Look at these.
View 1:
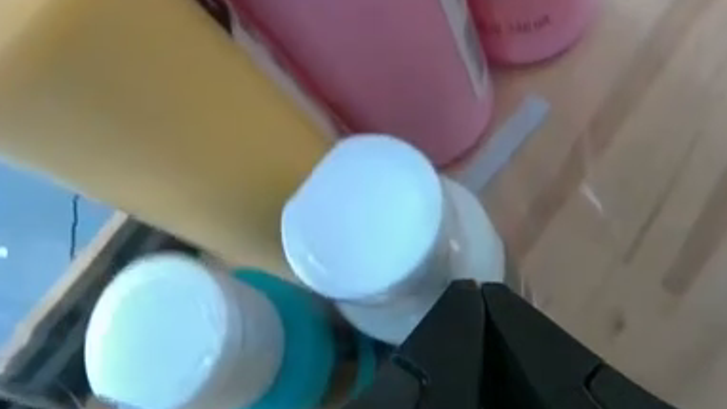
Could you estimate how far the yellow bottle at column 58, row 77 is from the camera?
Seen from the camera, the yellow bottle at column 58, row 77 lies at a depth of 90 mm.
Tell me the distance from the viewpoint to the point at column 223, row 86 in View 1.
From the lens, the point at column 223, row 86 in View 1 is about 115 mm away.
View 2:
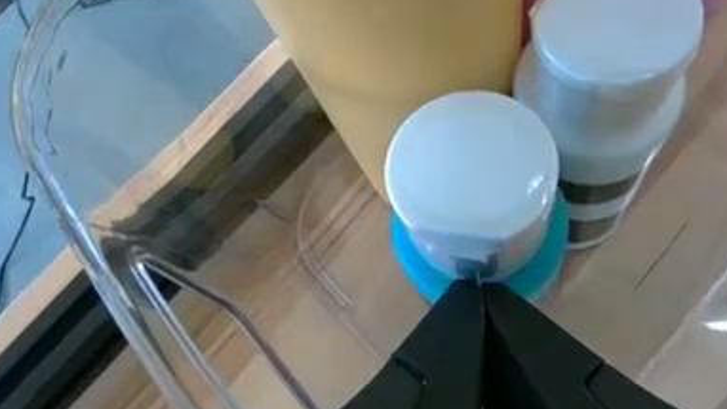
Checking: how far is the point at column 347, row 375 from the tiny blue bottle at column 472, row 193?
The segment joining the point at column 347, row 375 and the tiny blue bottle at column 472, row 193 has a length of 115 mm.
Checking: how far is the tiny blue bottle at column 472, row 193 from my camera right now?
The tiny blue bottle at column 472, row 193 has a depth from the camera of 92 mm.
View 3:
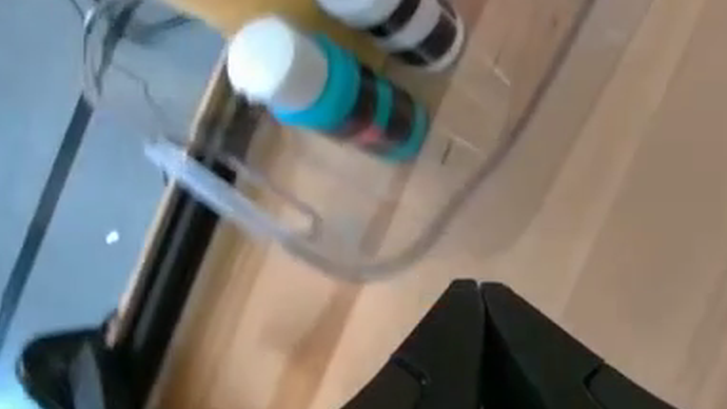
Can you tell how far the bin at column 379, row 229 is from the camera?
From the viewpoint of this photo, the bin at column 379, row 229 is 292 mm away.
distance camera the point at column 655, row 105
In camera coordinates, the point at column 655, row 105 has a depth of 237 mm.
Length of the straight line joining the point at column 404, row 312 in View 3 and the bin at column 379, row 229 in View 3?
The distance separating the point at column 404, row 312 in View 3 and the bin at column 379, row 229 in View 3 is roughly 41 mm.
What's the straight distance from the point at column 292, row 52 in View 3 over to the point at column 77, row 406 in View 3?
The real-world distance between the point at column 292, row 52 in View 3 and the point at column 77, row 406 in View 3 is approximately 234 mm.
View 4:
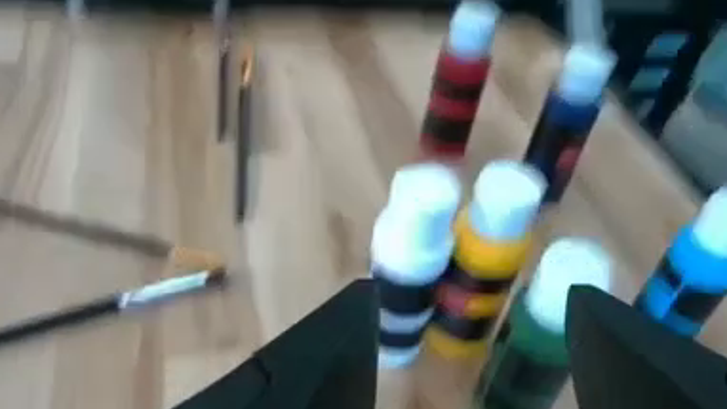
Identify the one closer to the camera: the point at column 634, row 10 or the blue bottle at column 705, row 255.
For the point at column 634, row 10 versus the blue bottle at column 705, row 255, closer to the camera is the blue bottle at column 705, row 255.
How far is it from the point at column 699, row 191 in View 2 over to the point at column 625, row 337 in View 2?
The Euclidean distance from the point at column 699, row 191 in View 2 to the point at column 625, row 337 in View 2 measures 52 mm.
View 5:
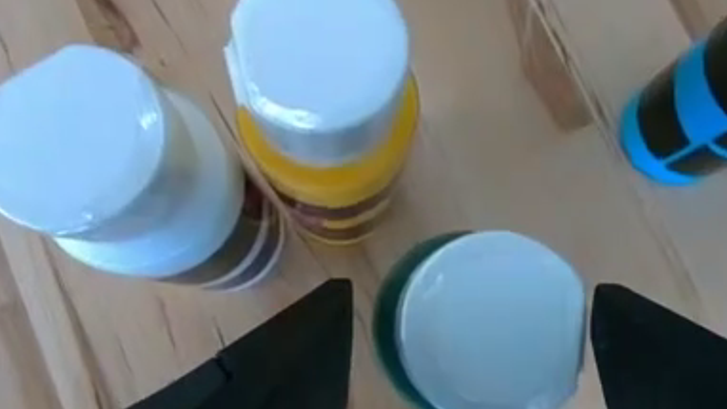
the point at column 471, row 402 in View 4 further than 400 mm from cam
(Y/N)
N
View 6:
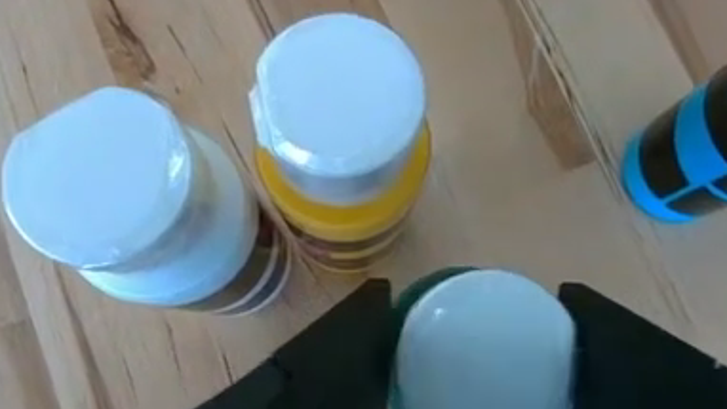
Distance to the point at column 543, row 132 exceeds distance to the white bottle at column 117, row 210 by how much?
With the white bottle at column 117, row 210 set to zero depth, the point at column 543, row 132 sits at 107 mm.
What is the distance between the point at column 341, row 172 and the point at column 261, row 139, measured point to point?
The direct distance between the point at column 341, row 172 and the point at column 261, row 139 works out to 14 mm.
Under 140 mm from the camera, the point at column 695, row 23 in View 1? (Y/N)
N
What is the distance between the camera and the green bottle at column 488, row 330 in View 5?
In camera coordinates, the green bottle at column 488, row 330 in View 5 has a depth of 84 mm.
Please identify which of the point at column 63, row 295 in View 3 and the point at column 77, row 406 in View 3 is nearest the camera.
Between the point at column 63, row 295 in View 3 and the point at column 77, row 406 in View 3, the one that comes first in depth is the point at column 77, row 406 in View 3.
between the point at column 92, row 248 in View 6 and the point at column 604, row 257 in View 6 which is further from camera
Of the point at column 92, row 248 in View 6 and the point at column 604, row 257 in View 6, the one farther from the camera is the point at column 604, row 257 in View 6.
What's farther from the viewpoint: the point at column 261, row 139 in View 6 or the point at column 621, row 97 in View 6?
In terms of distance to the camera, between the point at column 261, row 139 in View 6 and the point at column 621, row 97 in View 6 the larger belongs to the point at column 621, row 97 in View 6.
